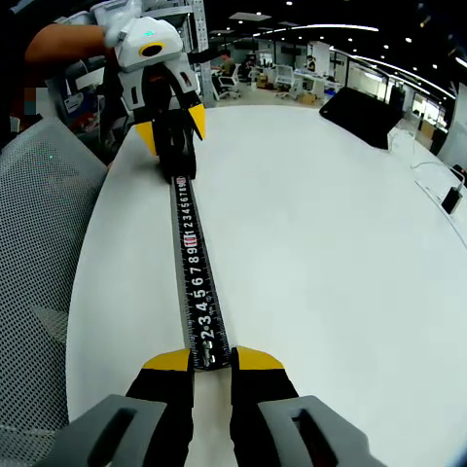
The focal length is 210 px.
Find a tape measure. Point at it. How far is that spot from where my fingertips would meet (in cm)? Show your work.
Where the fingertips would meet: pixel (219, 340), depth: about 12.5 cm
Tape measure: pixel (209, 347), depth: about 11.3 cm
Forward = object depth - fingertip depth = 11.3 - 12.5 = -1.2 cm
Right of the fingertips: about -0.6 cm
Down from the fingertips: about -0.1 cm
Straight-line distance = sqrt(forward^2 + right^2 + down^2) = sqrt((-1.2)^2 + (-0.6)^2 + (-0.1)^2) = 1.3 cm
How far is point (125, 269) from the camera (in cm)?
17.3
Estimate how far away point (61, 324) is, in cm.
15.5
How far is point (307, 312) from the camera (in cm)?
13.6
